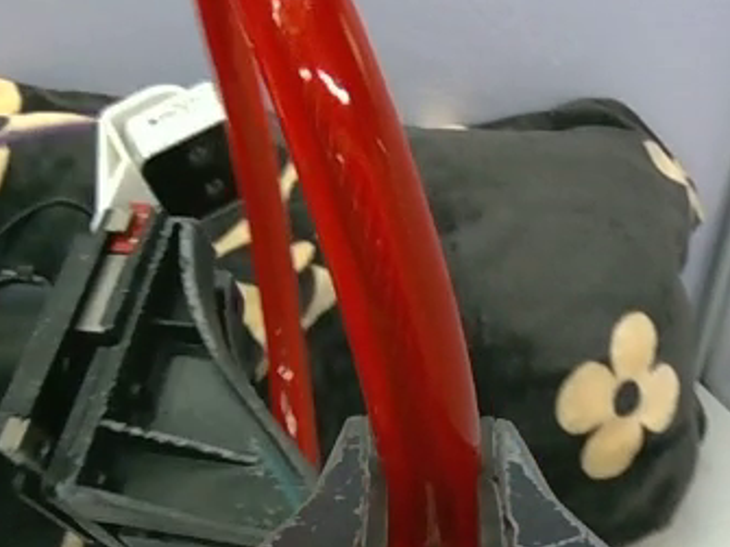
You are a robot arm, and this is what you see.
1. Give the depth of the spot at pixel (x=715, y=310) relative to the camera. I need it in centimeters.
Approx. 90.2 cm.
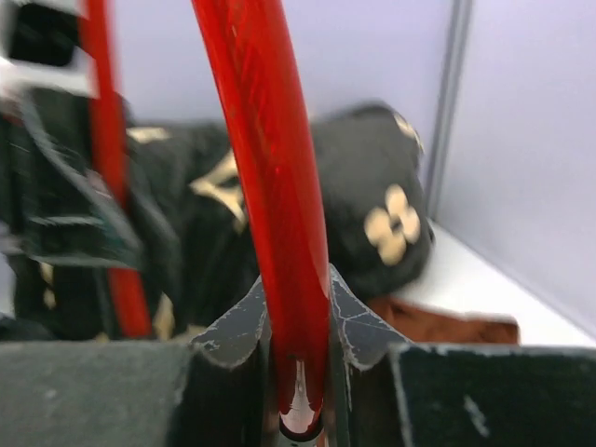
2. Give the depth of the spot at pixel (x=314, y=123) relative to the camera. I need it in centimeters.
Approx. 65.1 cm.
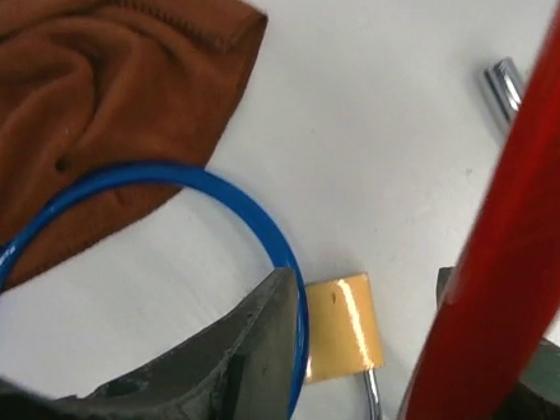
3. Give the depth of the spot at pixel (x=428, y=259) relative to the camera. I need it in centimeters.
Approx. 30.0 cm.
